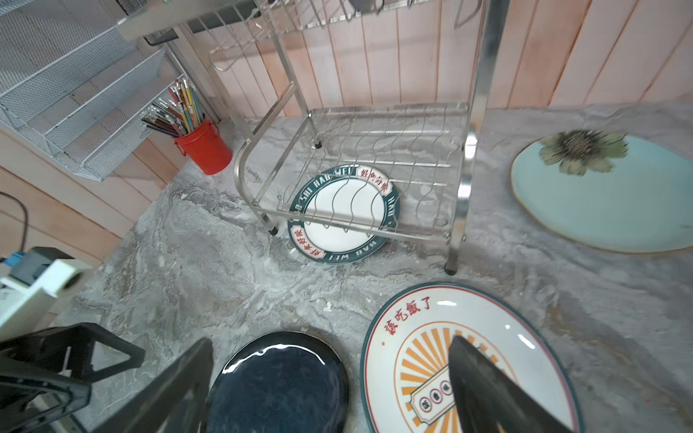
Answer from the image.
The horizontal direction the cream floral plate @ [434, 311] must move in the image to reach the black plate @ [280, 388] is left.
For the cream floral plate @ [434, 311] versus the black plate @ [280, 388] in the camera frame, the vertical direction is up.
